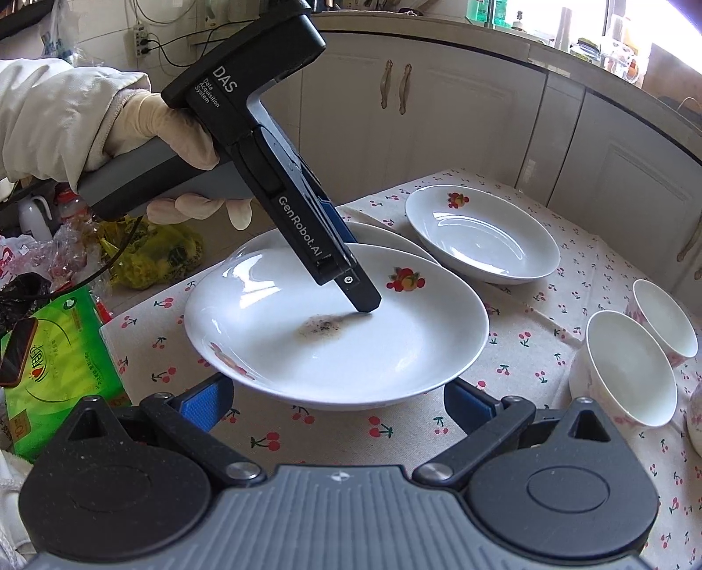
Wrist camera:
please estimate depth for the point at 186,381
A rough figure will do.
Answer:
8 inches
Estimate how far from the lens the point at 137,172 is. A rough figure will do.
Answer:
7 inches
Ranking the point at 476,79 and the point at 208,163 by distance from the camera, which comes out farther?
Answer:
The point at 476,79
